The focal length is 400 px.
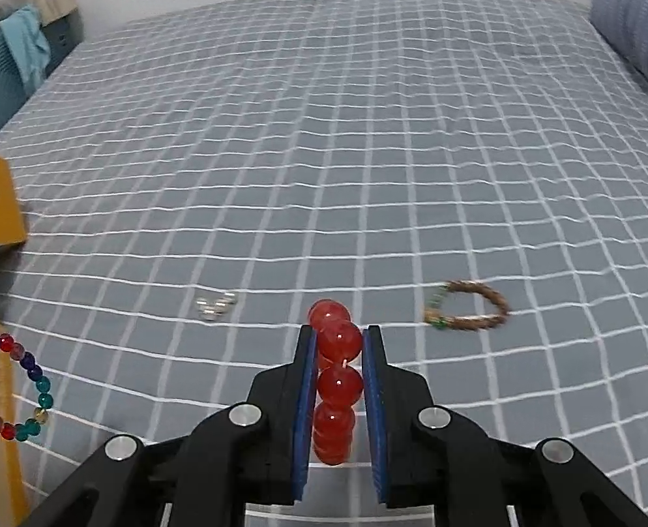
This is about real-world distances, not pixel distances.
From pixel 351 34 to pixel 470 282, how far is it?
2.101ft

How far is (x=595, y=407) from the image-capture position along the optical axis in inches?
8.97

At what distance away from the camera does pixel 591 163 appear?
1.386 ft

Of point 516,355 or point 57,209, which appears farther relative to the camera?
point 57,209

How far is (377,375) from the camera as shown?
3.69 inches

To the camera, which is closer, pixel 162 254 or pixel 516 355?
pixel 516 355

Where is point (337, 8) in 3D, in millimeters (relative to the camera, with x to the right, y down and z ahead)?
(25, -591, 802)

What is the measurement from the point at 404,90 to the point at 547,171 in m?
0.267

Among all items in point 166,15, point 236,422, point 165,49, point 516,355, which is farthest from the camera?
point 166,15

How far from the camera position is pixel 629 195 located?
372 millimetres

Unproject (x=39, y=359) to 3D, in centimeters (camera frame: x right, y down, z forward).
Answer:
(-26.9, 9.4, 30.2)

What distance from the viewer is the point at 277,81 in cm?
64.3

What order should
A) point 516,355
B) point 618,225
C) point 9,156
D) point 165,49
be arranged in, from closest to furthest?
point 516,355
point 618,225
point 9,156
point 165,49

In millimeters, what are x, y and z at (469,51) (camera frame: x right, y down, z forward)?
(278, -409, 663)

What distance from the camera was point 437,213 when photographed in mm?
387

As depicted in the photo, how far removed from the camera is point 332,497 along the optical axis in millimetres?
219

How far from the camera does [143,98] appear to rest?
0.680m

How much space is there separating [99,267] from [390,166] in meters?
0.344

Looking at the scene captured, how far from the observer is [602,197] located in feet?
1.237

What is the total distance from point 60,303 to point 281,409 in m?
0.374

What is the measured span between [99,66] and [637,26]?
1.232 metres

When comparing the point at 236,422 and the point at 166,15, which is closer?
the point at 236,422

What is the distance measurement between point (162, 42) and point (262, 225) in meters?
0.731
